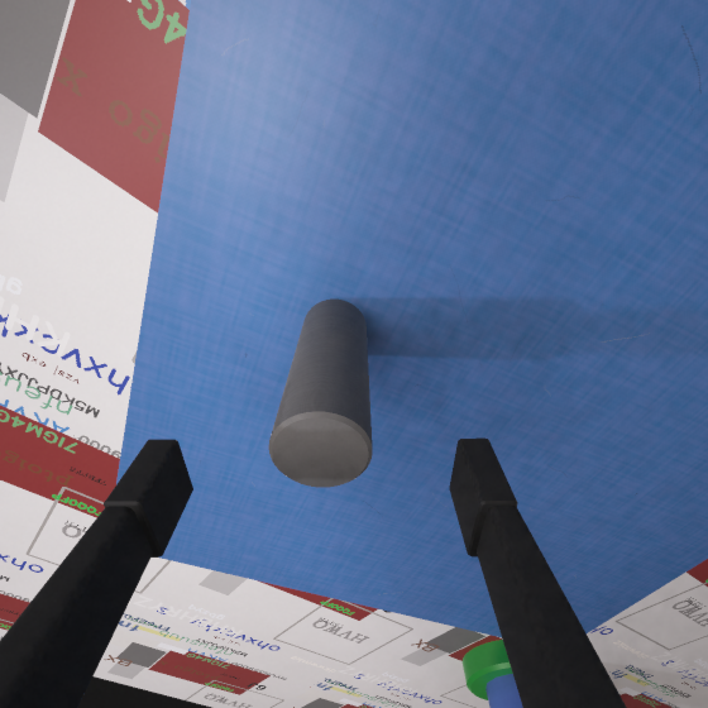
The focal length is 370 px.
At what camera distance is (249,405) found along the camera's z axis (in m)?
0.205

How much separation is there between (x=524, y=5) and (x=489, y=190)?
0.182 ft

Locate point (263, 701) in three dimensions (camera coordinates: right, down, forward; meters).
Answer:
(-0.105, 0.403, 0.426)

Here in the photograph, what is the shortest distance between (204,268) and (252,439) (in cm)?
10.4

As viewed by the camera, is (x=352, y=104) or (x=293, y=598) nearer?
(x=352, y=104)

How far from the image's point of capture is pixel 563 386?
0.197 m

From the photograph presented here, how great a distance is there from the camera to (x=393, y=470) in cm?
23.1

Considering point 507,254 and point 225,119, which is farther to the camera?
point 507,254

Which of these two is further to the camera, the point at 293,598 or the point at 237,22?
the point at 293,598

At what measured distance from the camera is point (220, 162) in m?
0.144

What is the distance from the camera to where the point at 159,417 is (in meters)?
0.210

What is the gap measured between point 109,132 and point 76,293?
75 millimetres

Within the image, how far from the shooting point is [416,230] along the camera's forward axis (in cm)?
15.6

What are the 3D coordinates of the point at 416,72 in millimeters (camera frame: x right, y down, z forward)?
(22, -99, 129)

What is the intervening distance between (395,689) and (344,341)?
1.526 ft

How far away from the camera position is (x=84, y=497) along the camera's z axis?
0.808ft

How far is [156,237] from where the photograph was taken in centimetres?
15.9
